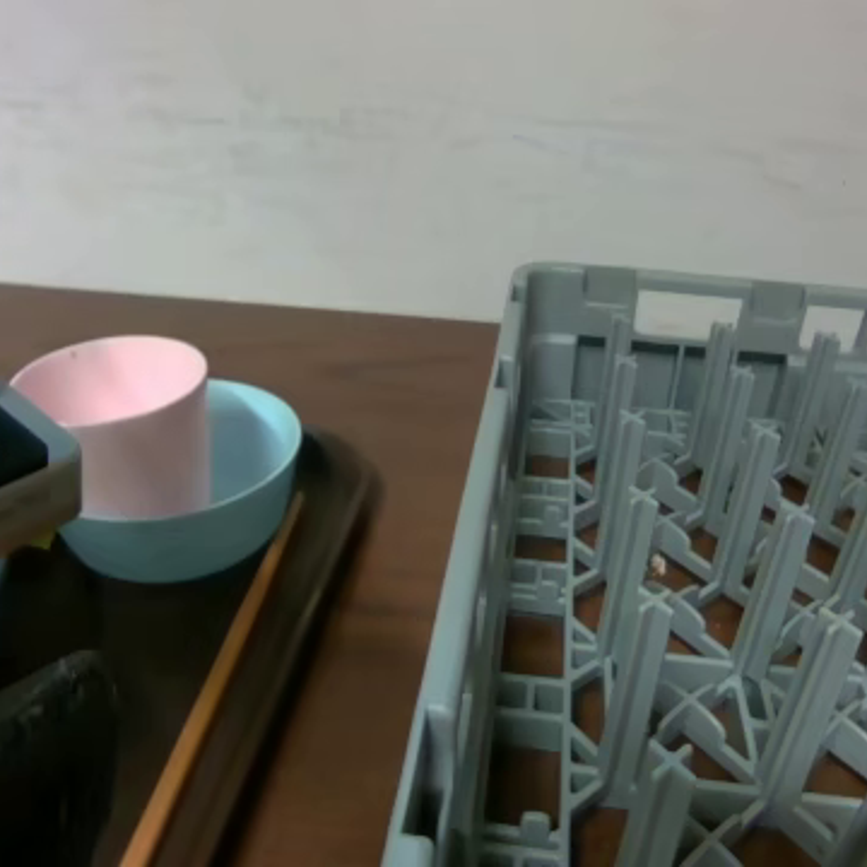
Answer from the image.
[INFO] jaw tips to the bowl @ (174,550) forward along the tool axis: 20.4 cm
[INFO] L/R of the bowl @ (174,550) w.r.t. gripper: left
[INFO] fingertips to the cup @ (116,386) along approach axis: 25.2 cm
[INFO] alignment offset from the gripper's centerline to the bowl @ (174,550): left by 13.2 cm; down by 11.1 cm
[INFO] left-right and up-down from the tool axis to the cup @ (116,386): left by 16.7 cm; down by 5.6 cm
